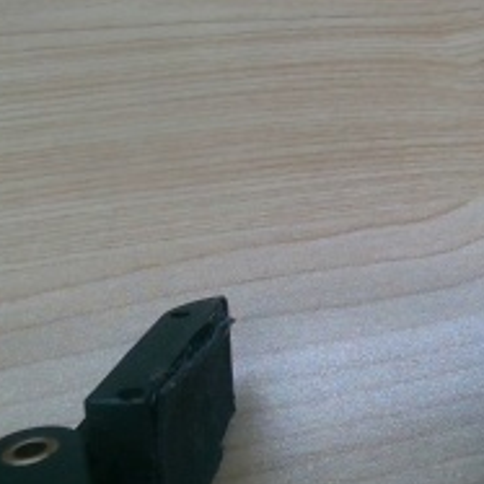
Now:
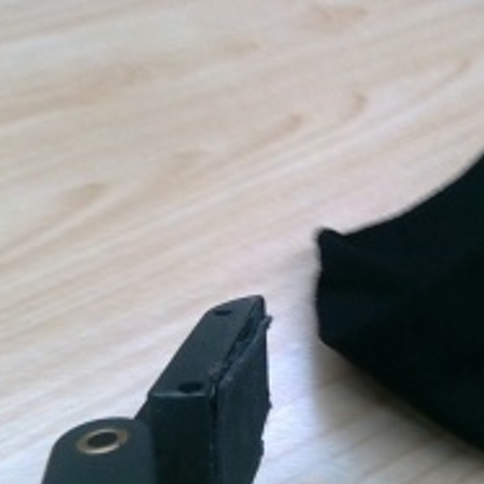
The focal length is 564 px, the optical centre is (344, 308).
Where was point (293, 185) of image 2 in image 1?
out of view
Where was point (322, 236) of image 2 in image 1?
out of view
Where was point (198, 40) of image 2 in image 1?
out of view
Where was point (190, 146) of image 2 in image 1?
out of view
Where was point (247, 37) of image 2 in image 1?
out of view
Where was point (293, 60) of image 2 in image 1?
out of view
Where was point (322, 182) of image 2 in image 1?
out of view
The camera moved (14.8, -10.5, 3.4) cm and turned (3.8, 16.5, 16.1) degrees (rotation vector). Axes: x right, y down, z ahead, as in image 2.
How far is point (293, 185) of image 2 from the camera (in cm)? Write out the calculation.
Same point in image 1: out of view, so can't triangulate
Depth by eye ~ 21.4 cm
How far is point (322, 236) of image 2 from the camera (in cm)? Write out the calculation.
Same point in image 1: out of view, so can't triangulate
Depth by eye ~ 18.7 cm
